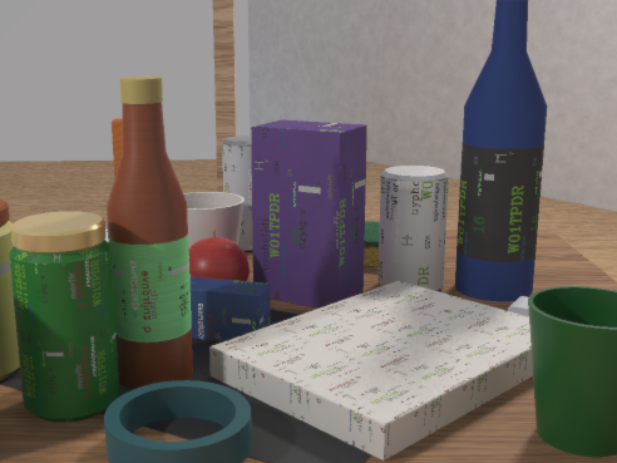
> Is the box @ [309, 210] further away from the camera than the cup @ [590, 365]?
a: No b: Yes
b: Yes
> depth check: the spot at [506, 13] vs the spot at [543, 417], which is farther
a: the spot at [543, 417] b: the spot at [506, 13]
b: the spot at [506, 13]
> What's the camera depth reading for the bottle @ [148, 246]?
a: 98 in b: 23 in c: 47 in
b: 23 in
